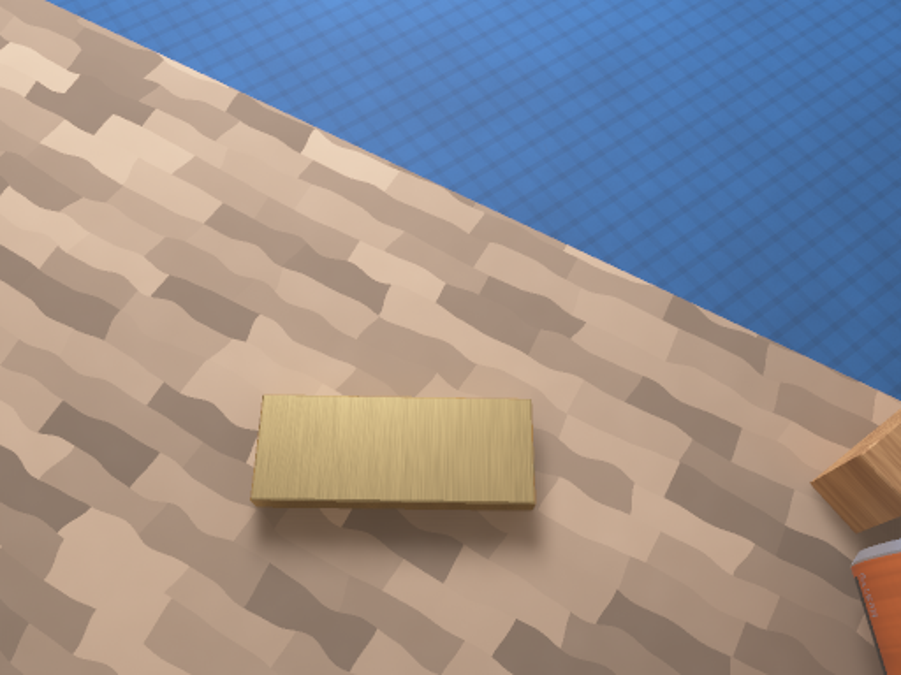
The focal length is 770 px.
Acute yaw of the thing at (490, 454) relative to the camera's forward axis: 87 deg
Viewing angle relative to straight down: 25 deg
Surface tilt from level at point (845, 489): 90 deg
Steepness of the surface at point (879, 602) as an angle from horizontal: 89 deg
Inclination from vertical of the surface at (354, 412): 90 deg
